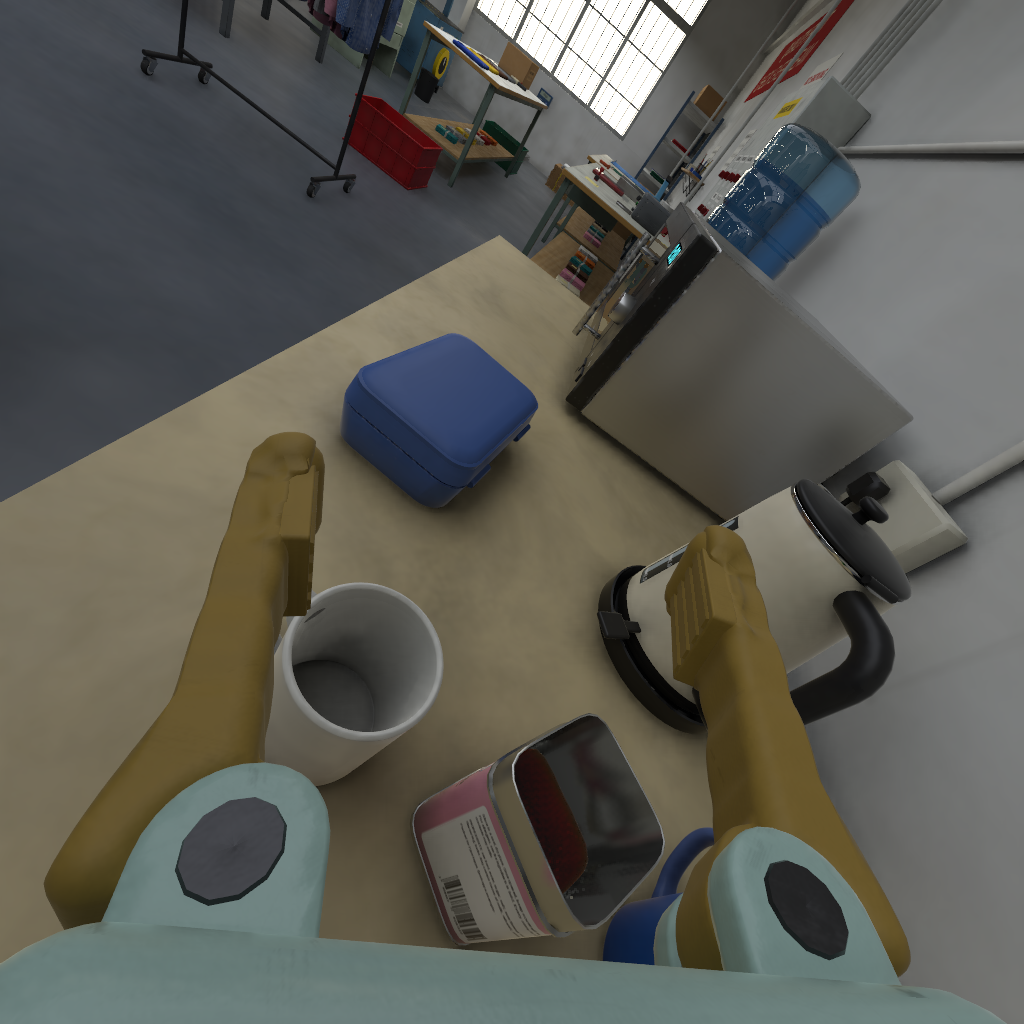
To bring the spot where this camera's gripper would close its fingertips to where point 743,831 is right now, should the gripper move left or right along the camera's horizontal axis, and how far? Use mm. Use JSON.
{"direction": "right", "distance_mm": 31}

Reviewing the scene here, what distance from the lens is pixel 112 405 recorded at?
1.24 m

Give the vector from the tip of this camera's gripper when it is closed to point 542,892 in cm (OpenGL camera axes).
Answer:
(1.4, -15.9, -6.7)

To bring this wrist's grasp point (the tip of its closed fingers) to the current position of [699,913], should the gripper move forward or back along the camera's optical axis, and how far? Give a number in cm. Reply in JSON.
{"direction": "back", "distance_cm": 7.5}

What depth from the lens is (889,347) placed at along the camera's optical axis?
0.85 meters

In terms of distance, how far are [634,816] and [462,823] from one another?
0.299ft

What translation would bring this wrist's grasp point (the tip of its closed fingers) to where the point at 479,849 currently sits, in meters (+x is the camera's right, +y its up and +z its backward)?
(-0.015, -0.162, -0.097)

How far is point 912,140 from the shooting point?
1.24 meters

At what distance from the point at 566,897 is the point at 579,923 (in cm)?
6.4

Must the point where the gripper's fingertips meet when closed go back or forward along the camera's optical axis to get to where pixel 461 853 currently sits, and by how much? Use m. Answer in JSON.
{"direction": "forward", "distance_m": 0.109}

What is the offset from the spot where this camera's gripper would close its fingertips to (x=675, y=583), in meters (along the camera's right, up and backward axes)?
(0.048, -0.017, -0.002)

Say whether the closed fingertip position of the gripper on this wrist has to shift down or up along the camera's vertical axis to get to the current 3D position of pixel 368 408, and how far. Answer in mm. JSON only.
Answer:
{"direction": "up", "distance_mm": 92}

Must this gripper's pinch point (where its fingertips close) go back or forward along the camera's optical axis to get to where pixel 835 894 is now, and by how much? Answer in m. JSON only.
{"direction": "back", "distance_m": 0.078}

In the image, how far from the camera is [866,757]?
1.648ft

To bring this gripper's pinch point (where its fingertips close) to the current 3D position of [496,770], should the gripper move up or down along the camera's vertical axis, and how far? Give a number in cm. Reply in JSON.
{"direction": "down", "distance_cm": 12.1}

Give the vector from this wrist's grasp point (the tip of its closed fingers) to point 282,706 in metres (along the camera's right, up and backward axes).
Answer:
(-0.102, -0.084, -0.077)

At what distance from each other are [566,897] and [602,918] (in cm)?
5.6

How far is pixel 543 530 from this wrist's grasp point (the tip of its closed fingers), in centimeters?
39.7

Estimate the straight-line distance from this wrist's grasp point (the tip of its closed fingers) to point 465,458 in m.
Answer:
0.28

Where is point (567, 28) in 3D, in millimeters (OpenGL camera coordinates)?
(800, 6965, -6860)
